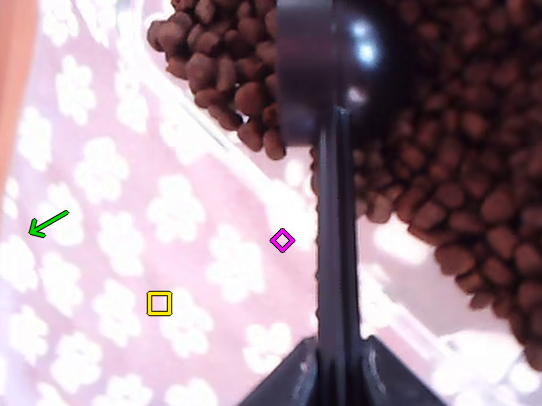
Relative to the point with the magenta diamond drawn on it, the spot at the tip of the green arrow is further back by 0.113 m.
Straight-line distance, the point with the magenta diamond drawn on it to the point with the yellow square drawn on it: 0.082 m.
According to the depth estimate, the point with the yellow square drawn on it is 0.298 m from the camera.
